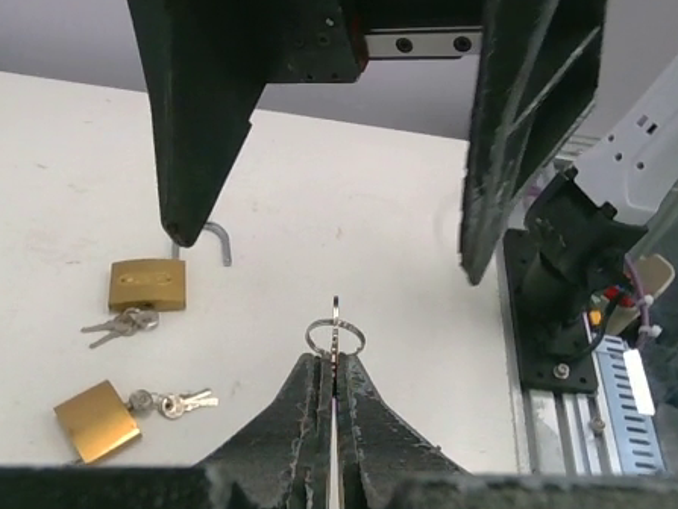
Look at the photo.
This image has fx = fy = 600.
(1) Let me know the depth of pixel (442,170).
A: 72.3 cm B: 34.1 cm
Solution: A: 72.3 cm
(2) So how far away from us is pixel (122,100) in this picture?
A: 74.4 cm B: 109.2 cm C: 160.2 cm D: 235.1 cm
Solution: A: 74.4 cm
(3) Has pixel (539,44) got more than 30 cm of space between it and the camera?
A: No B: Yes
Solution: A: No
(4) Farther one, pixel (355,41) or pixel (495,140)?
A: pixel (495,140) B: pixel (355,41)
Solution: B: pixel (355,41)
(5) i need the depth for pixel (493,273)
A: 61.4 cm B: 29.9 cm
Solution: A: 61.4 cm
